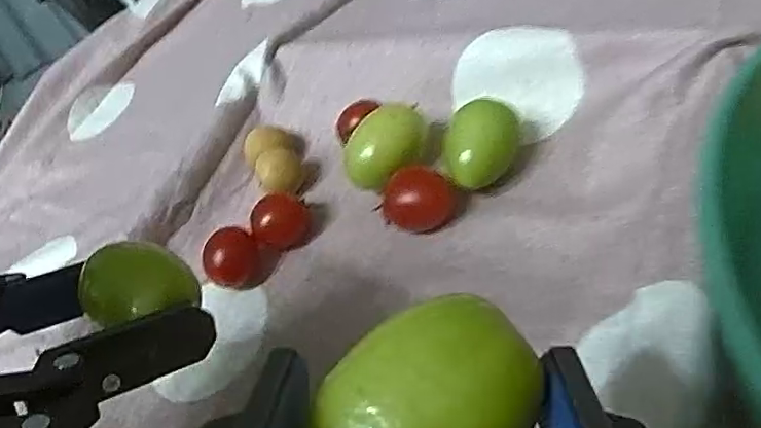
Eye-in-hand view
Operator: narrower than 16 mm, the red tomato at (422, 200)? True or false?
Robot: False.
